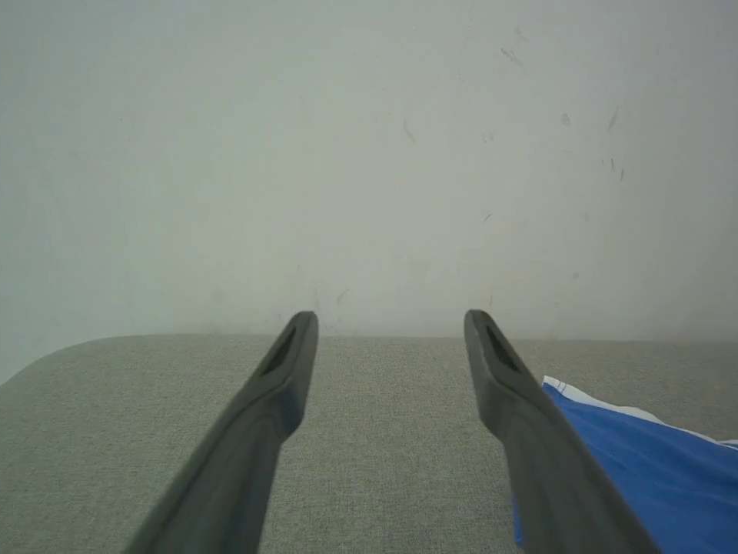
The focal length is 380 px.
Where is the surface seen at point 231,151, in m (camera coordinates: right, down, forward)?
(-0.171, -0.157, 0.488)

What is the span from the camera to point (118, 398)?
34.7 centimetres

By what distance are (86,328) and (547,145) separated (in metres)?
0.714

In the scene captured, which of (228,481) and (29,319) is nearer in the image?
(228,481)

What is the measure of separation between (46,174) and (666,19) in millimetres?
793

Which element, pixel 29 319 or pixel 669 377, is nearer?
pixel 669 377

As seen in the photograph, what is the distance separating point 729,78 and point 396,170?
1.467 feet

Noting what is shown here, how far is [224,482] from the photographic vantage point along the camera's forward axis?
0.065 metres

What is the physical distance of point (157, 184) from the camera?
508 millimetres

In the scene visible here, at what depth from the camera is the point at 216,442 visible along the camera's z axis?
7.1 cm

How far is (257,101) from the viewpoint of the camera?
0.462 meters

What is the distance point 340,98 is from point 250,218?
0.195 m

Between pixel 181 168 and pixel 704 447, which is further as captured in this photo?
pixel 181 168

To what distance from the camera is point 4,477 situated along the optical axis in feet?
0.895

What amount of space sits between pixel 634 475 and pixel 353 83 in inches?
18.35

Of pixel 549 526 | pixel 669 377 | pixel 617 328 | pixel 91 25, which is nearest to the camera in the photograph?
pixel 549 526

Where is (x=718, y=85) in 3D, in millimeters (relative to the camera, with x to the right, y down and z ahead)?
(449, -247, 429)

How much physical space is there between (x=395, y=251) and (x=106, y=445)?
0.371m

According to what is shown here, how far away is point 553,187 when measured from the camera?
0.493 meters

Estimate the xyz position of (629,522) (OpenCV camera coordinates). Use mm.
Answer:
(37, 35, 50)

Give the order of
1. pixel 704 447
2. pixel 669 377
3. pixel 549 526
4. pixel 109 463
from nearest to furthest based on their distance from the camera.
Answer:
pixel 549 526 → pixel 704 447 → pixel 109 463 → pixel 669 377

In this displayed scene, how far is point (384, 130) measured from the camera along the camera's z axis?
18.53 inches

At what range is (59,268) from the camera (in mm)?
562
